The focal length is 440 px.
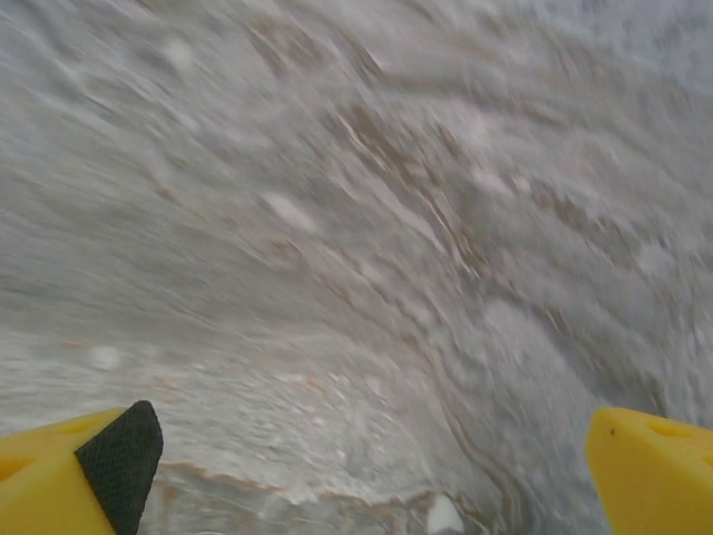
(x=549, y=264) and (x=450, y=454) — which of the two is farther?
(x=549, y=264)

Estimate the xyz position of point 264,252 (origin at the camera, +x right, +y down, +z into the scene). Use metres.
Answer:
(-0.051, -0.008, 0.230)

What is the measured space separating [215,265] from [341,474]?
11.8cm

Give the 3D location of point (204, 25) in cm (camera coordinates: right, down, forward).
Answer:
(-9.5, -14.6, 26.1)

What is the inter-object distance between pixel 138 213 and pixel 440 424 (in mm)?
190

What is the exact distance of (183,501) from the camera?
17.9 centimetres

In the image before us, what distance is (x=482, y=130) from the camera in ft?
1.097

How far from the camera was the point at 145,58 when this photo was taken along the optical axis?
9.36 inches

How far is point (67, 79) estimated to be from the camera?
0.216 m

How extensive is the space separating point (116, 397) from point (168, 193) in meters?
0.099

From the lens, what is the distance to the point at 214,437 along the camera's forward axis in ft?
0.629

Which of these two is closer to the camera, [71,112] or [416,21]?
[71,112]

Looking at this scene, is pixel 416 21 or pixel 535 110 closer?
pixel 416 21

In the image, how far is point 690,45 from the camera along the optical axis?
49.5cm

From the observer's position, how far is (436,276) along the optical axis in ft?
0.887

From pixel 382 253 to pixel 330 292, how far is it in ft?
0.141

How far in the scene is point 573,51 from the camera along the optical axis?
0.433m
